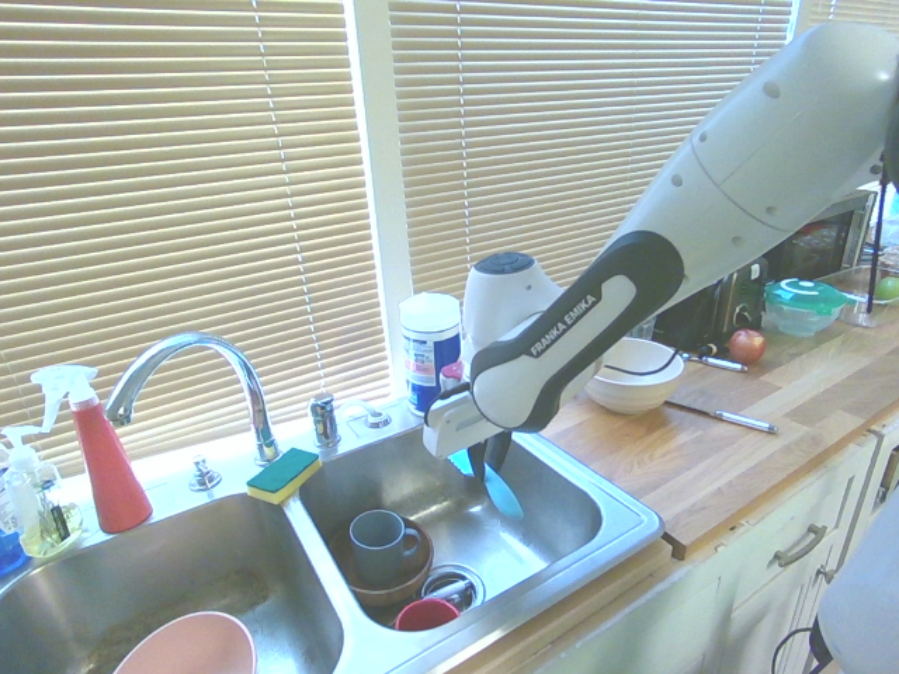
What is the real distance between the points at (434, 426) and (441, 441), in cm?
2.4
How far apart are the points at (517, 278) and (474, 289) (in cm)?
5.2
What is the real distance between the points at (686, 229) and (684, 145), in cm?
6.9
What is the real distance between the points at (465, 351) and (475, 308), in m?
0.074
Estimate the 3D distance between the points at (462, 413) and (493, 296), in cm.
16.6
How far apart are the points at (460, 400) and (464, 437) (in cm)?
5.5
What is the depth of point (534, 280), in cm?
61.1
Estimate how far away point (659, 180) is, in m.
0.447
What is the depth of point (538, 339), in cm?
50.4
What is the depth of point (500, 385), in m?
0.538
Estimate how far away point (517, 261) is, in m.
0.629
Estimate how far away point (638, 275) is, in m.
0.436
